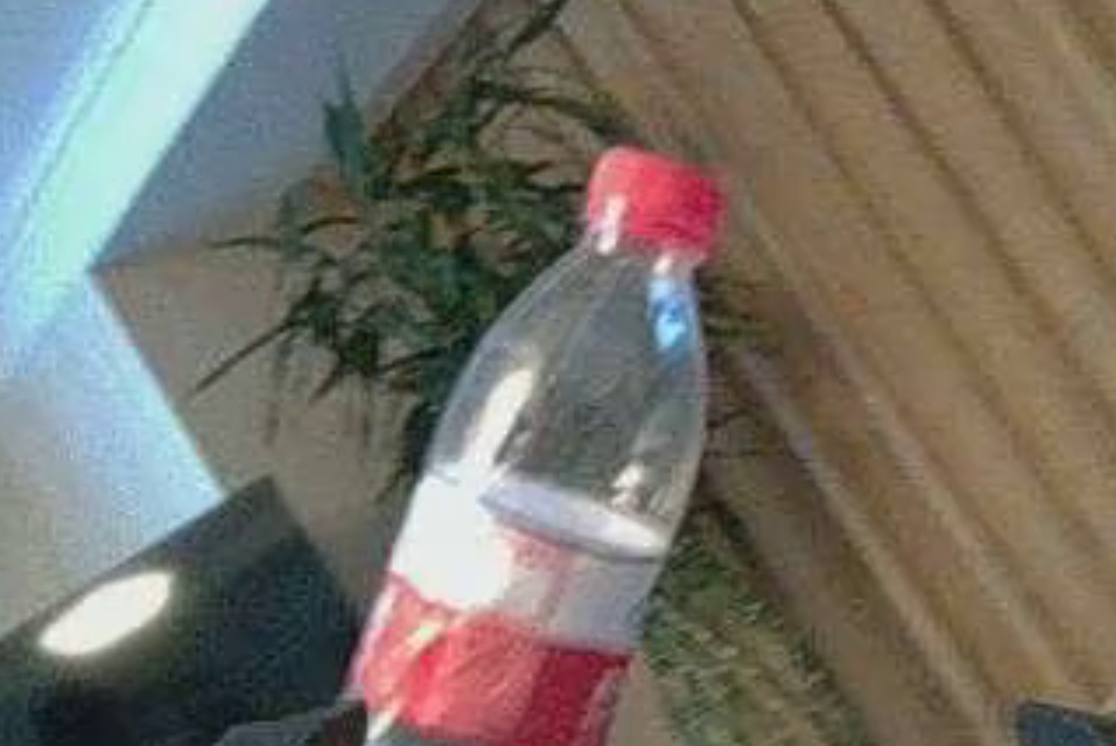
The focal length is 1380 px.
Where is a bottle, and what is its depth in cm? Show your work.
Position in the image: (568, 439)
Opposite edges: (429, 455), (668, 535)
Apparent size = sqrt((668 - 429)**2 + (535 - 455)**2) = 252 px
True size ~ 6.1 cm
Distance from the camera = focal length * true size / apparent size = 1380 * 6.1 / 252 = 33.4 cm
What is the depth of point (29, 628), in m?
2.50
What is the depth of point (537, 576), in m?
0.32
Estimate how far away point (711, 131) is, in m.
2.89
